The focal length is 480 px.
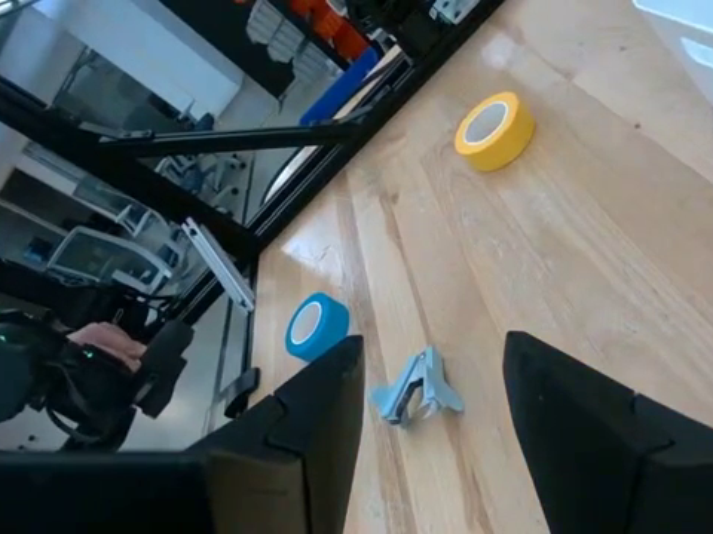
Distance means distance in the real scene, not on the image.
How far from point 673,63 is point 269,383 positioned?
426 millimetres

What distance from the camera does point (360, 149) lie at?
607 mm

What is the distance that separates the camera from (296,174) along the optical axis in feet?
2.19

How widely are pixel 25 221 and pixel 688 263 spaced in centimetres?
484.9

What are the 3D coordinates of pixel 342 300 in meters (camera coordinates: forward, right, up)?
(0.456, -0.012, -0.032)

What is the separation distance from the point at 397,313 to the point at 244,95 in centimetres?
443.6

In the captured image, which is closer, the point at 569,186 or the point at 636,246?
the point at 636,246

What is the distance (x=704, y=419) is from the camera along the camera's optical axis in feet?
0.61

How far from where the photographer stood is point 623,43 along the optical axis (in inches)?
13.24

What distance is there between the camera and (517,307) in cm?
29.1

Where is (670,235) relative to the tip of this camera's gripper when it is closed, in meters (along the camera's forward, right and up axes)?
(0.129, 0.146, 0.036)

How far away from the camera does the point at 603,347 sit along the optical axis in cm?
23.5

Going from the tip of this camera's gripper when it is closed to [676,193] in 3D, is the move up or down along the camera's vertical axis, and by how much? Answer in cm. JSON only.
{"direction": "up", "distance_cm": 5.9}

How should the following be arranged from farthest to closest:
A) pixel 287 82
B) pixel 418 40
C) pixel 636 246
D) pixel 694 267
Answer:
pixel 287 82
pixel 418 40
pixel 636 246
pixel 694 267

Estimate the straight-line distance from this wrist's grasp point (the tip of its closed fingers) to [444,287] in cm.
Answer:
25.0

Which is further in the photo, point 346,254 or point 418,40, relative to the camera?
point 418,40

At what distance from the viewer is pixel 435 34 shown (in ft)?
1.78

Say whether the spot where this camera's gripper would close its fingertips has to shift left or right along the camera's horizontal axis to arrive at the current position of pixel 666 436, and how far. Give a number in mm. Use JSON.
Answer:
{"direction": "right", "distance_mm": 22}

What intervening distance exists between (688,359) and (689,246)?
0.195 feet

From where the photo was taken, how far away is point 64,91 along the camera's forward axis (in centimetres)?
424.1

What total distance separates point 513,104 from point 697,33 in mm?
168

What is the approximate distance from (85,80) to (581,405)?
506.4cm

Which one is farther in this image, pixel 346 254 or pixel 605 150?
pixel 346 254

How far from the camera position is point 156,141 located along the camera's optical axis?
57.4 cm

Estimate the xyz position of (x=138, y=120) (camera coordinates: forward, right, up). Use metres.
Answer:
(4.461, -1.966, 1.328)

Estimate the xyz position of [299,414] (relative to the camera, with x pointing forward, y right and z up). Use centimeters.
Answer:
(6.7, -0.8, -2.1)

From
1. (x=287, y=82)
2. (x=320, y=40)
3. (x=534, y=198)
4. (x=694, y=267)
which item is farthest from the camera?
(x=287, y=82)
